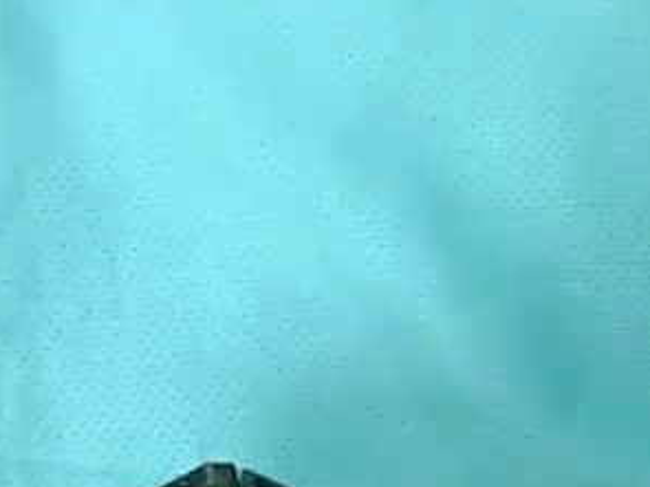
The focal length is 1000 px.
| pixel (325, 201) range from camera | 15.0 cm. |
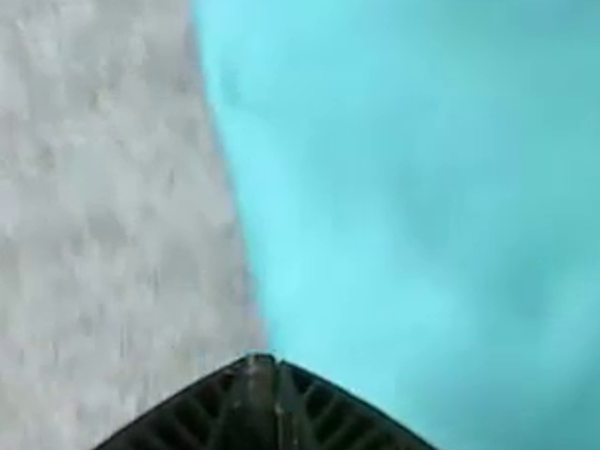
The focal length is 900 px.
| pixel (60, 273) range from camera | 22.2 cm. |
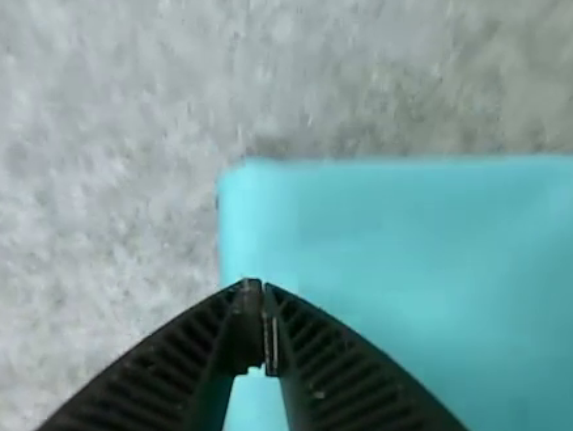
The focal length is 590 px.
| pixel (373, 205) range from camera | 15.2 cm. |
